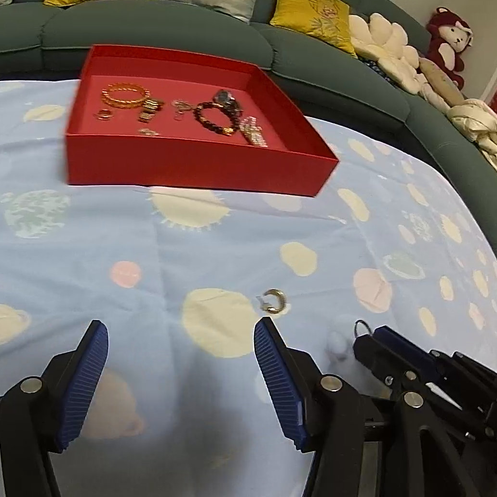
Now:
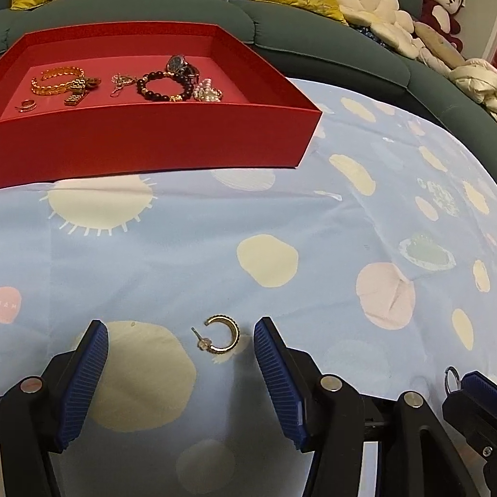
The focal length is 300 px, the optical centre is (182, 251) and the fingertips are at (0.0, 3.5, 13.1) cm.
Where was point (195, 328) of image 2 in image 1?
[259, 296]
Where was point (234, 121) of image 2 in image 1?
[275, 162]
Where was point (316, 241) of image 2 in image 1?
[328, 249]
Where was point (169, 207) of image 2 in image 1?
[237, 217]
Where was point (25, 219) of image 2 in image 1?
[132, 212]
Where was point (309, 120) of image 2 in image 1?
[328, 166]
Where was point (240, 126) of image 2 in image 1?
[280, 165]
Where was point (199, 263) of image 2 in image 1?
[258, 256]
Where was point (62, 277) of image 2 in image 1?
[167, 257]
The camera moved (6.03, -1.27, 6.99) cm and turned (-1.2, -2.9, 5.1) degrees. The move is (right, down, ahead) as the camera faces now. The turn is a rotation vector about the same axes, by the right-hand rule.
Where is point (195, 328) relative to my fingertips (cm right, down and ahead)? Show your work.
Match in image 1: (259, 296)
Lens distortion: small
With the camera's turn undone = (259, 296) rotated by (1.2, 2.9, -5.1) degrees = (279, 282)
Disparity in x = 279 - 195 = 84 px
Pixels from centre = 279 - 182 = 97 px
Depth = (focal length × move right - pixels from centre × move ahead) / disparity = (300 × 6.03 - 97 × 6.99) / 84 = (1809 - 678.03) / 84 = 1130.97 / 84 = 13.5 cm
Right of the camera = (x - centre x) × depth / focal length = (195 - 182) × 13.5 / 300 = 0.6 cm
Down from the camera = (y - centre y) × depth / focal length = (328 - 251) × 13.5 / 300 = 3.5 cm
Offset = (right, down, depth) - fingertips = (0.6, 3.5, 13.5) - (0.0, 3.5, 13.1) = (0.6, 0.0, 0.4) cm
If I closed now, would that point be between the fingertips? yes
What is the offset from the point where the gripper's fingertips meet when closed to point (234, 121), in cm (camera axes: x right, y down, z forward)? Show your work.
Match in image 1: (275, 162)
Lens distortion: too large to triangulate
Estimated depth ≈ 16.3 cm
Right of the camera ≈ 3.0 cm
Down from the camera ≈ -7.7 cm
Offset = (right, down, depth) - fingertips = (3.0, -7.7, 16.3) - (0.0, 3.5, 13.1) = (3.0, -11.2, 3.2) cm
If I closed now, would that point be between the fingertips? no
